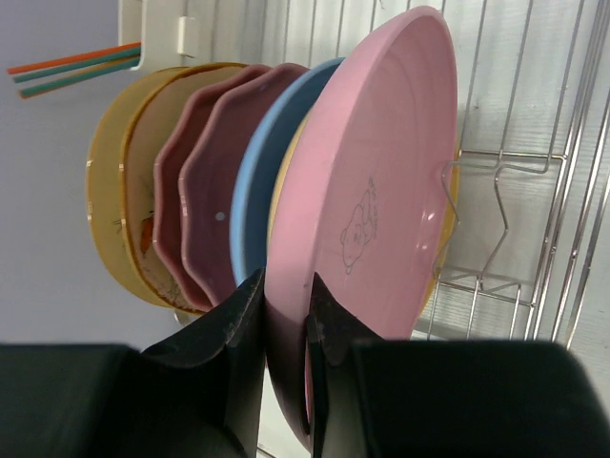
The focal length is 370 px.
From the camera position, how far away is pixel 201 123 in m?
0.233

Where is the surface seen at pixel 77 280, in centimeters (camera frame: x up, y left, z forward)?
(-4.6, 23.0, 38.0)

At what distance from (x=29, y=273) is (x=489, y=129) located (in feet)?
1.387

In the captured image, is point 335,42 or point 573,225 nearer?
point 573,225

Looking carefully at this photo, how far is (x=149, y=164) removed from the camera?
0.242m

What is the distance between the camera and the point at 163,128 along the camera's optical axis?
0.792 feet

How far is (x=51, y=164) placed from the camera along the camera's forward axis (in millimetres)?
340

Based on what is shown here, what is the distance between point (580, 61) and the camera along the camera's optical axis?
26.4 centimetres

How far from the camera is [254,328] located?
0.323 feet

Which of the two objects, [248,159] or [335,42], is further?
[335,42]

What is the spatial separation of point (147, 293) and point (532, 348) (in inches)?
11.45

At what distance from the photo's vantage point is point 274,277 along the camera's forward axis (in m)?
0.103

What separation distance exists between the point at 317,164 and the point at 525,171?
0.837 feet

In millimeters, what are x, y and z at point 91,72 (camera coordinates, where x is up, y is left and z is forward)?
(131, 169, 297)

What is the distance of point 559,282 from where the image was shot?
28.3 centimetres

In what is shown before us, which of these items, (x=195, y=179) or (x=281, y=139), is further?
(x=195, y=179)

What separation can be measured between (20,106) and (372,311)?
33.2 centimetres

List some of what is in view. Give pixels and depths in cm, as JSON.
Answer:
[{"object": "pink plate", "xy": [372, 191], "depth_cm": 18.3}, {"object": "rack", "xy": [534, 162], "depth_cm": 28.5}]
